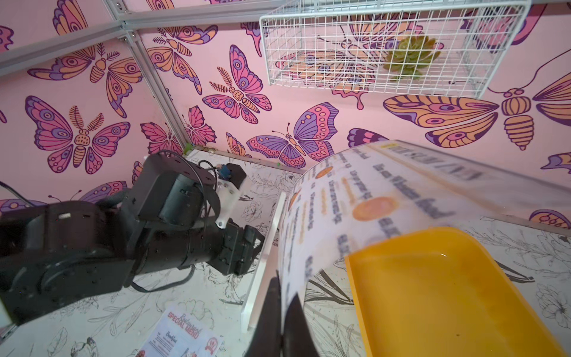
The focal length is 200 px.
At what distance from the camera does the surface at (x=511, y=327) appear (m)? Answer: 0.318 m
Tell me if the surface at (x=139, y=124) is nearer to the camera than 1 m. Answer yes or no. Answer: yes
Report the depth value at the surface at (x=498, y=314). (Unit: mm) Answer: 333 mm
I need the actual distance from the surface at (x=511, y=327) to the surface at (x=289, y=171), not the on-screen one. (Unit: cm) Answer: 52.5 cm
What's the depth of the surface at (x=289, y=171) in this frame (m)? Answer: 0.646 m
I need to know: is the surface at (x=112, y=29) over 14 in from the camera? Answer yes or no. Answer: yes
